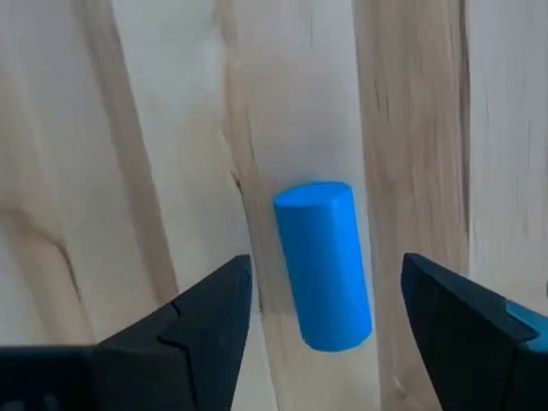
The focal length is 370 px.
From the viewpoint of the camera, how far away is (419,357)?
0.18m

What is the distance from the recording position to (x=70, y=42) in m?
0.14

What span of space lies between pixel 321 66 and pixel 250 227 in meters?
0.07

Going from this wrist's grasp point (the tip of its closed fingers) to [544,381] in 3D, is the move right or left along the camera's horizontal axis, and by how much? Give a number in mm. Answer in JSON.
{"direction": "right", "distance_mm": 22}

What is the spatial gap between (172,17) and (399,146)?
0.10 meters

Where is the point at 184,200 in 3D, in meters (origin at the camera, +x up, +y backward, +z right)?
(0.002, -0.159, -0.037)

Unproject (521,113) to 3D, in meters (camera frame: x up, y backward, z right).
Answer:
(0.037, -0.143, 0.100)

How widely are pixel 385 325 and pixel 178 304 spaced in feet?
0.41

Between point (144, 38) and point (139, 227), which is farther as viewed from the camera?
point (139, 227)

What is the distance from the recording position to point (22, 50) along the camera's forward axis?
14.5 cm

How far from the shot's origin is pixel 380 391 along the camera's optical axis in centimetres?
18.2

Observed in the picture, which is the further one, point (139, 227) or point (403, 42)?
point (139, 227)

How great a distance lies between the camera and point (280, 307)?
171 millimetres

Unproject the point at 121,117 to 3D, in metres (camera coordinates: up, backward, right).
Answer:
(0.035, -0.150, -0.060)

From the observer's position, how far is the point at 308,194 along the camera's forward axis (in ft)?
0.46

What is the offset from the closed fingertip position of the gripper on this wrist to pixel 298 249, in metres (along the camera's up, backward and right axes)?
(0.002, -0.030, -0.008)

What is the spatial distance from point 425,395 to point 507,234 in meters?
0.09

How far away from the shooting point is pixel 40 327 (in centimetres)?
17.9

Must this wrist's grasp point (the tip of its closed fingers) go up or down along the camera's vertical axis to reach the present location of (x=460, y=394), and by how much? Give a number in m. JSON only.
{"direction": "down", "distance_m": 0.020}

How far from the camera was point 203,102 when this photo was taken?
0.484 feet

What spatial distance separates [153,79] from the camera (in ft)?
0.48

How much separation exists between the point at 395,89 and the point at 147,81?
9.7cm

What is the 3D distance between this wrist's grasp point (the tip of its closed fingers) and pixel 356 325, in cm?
4.8
